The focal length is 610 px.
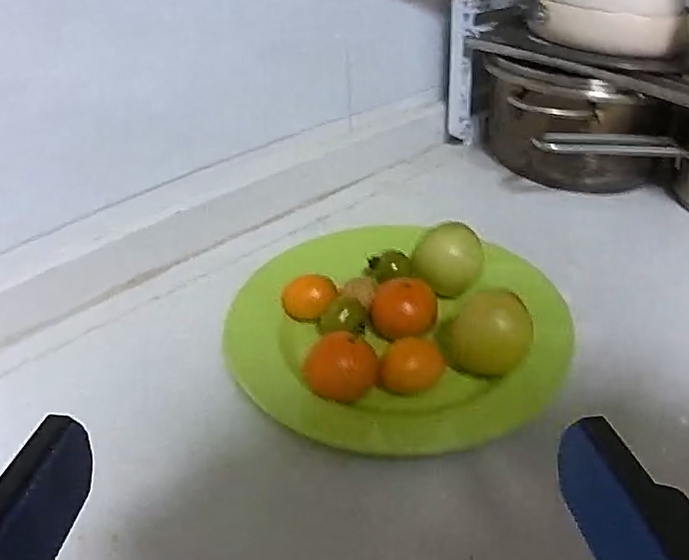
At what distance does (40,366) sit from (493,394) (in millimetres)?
295

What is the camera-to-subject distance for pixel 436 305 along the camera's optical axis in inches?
15.02

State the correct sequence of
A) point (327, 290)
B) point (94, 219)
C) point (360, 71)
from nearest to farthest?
point (327, 290)
point (94, 219)
point (360, 71)

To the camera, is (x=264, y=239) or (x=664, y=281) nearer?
(x=664, y=281)

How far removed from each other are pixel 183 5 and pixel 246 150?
0.454 ft

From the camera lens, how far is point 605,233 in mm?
499

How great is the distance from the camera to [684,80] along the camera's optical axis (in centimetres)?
45.7

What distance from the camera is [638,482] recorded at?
0.283ft

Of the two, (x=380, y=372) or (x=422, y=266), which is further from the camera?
(x=422, y=266)

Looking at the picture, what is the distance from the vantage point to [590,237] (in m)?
0.493

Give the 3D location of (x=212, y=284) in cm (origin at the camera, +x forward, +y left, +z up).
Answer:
(45.6, 10.0, -0.4)

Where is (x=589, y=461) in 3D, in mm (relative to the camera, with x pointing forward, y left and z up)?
(98, -43, -32)

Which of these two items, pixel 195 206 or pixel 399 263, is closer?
pixel 399 263

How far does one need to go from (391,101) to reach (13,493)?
0.568 meters

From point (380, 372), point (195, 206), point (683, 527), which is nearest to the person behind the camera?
point (683, 527)

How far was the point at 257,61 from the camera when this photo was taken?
0.470 m

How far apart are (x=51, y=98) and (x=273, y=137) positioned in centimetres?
20.3

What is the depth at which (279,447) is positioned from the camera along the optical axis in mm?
326

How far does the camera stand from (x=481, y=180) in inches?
22.96

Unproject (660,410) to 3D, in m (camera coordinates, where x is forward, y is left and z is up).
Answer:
(0.331, -0.192, -0.081)

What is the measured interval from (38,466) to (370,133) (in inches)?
20.66

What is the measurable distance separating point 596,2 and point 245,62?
0.315 metres

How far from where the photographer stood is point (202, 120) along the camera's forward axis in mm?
458
